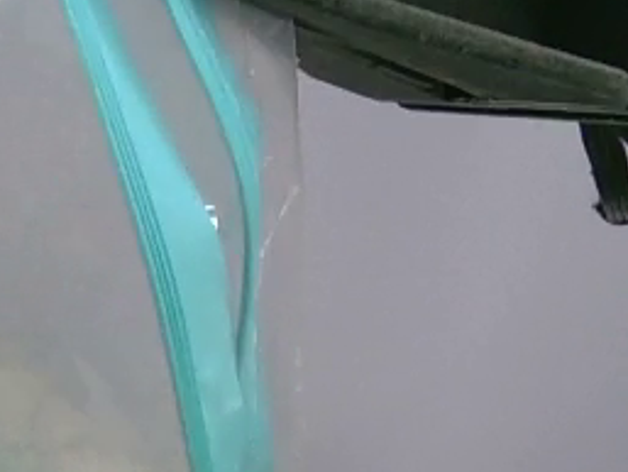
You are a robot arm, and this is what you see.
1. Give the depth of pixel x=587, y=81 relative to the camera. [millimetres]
148 millimetres
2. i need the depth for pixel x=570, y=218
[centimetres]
71.1 centimetres
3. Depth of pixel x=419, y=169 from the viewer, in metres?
0.713 metres
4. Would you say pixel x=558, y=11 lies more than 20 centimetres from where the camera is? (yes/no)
no
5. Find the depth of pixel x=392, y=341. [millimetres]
753 millimetres
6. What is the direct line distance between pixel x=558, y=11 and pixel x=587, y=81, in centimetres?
1.5 centimetres
